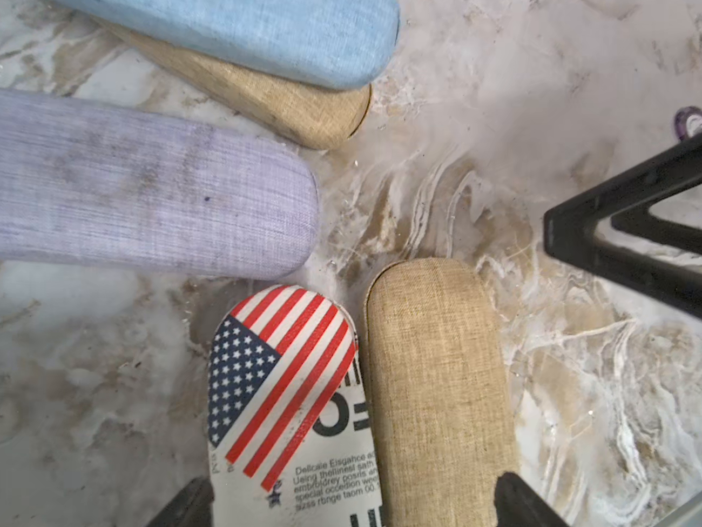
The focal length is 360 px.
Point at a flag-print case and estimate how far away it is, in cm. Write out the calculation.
Position in the image: (294, 475)
Edge pixels: (209, 457), (371, 437)
Size in pixels = √((371 − 209)² + (457 − 437)²) = 163 px
True size ≈ 5.9 cm
Distance = focal length × true size ÷ size in pixels = 360 × 5.9 ÷ 163 = 13.0 cm
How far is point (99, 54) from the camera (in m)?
0.178
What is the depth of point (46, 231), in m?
0.128
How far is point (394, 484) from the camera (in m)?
0.142
